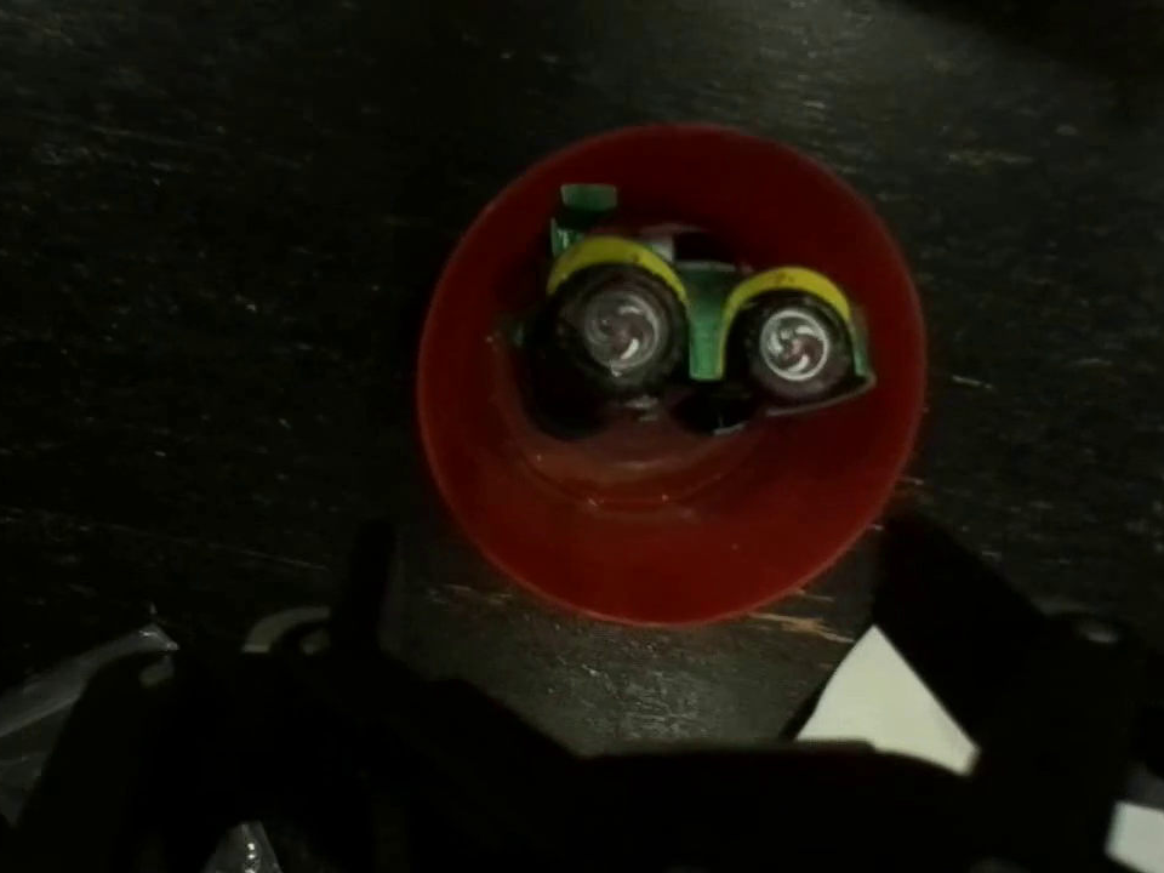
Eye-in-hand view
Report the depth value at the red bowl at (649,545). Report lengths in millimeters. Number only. 249
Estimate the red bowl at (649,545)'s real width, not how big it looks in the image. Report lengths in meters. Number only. 0.12
